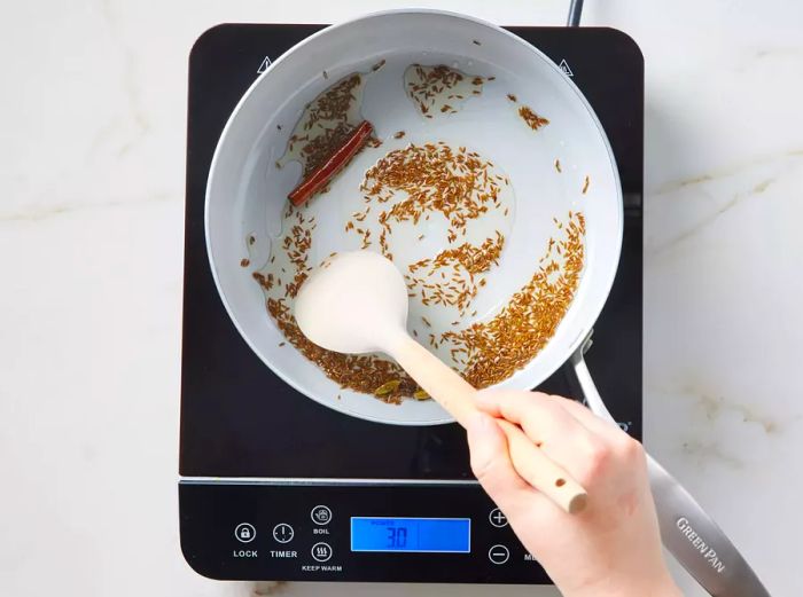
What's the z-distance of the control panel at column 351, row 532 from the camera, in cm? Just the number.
81
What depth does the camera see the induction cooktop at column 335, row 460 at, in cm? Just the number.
81
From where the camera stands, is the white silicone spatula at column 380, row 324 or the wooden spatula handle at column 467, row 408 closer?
wooden spatula handle
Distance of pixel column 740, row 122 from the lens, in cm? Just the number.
85
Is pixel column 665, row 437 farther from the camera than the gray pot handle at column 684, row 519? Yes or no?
Yes
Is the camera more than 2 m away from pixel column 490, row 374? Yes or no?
No
